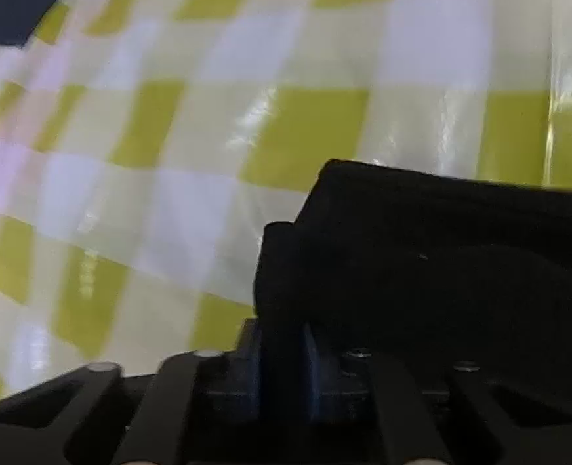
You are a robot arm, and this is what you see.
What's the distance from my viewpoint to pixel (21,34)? 43.1 cm.
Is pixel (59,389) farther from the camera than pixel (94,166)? No.
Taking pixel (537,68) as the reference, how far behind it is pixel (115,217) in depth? 9.3 cm.
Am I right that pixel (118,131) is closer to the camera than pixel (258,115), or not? No.
